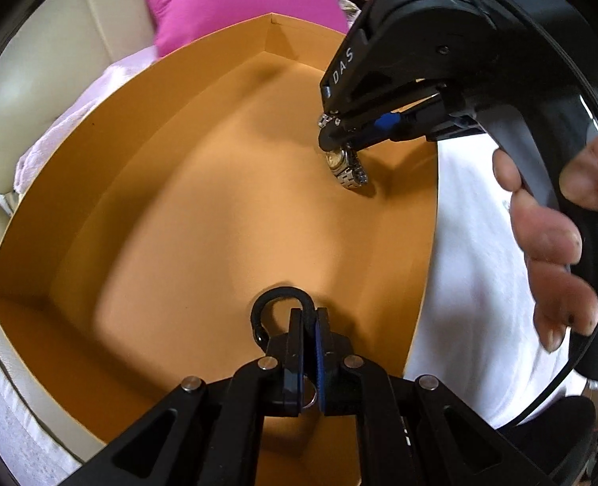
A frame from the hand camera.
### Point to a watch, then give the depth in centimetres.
(345,169), 17.2 cm

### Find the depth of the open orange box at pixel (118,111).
about 10.8 cm

